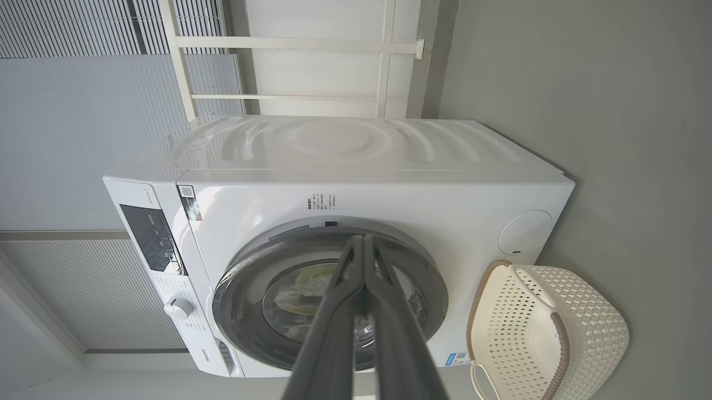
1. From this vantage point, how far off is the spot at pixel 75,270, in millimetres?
about 1324 millimetres
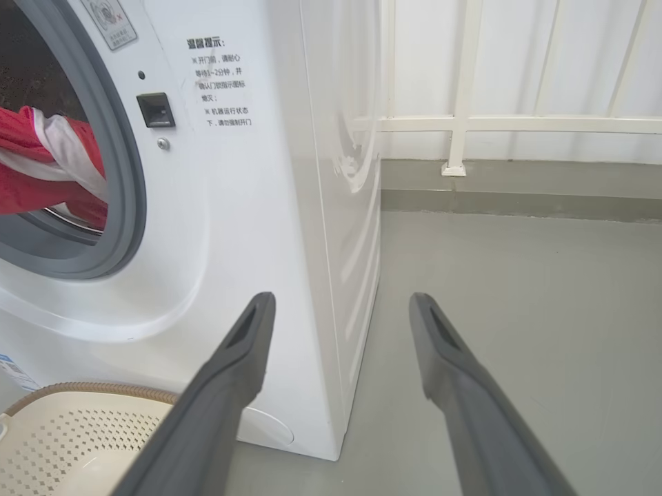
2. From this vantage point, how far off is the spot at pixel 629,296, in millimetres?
about 627 millimetres
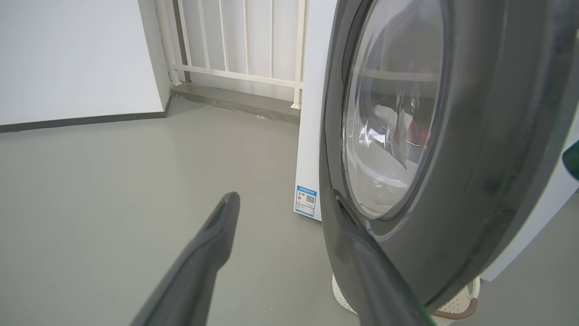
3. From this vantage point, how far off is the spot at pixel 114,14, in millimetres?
about 1074 millimetres
